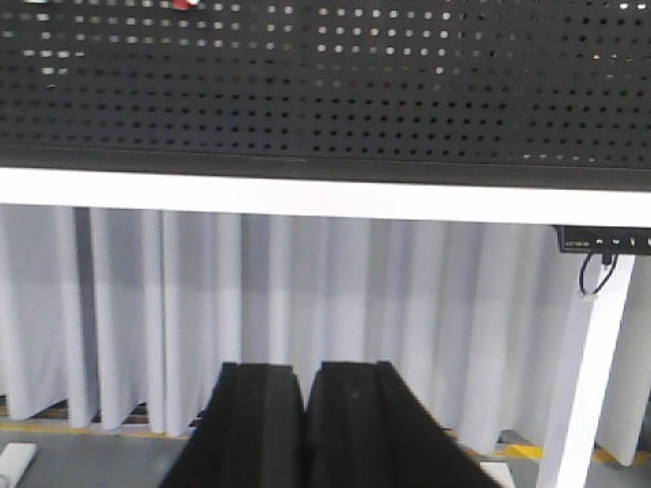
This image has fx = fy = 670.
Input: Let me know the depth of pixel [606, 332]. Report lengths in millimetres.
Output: 1004 mm
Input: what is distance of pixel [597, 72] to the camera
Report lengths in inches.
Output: 25.0 in
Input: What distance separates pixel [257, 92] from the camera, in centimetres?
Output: 63.1 cm
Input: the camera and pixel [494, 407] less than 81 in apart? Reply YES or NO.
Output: YES
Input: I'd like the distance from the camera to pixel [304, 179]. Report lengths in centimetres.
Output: 66.9 cm
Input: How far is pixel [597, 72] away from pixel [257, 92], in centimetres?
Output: 31.9 cm
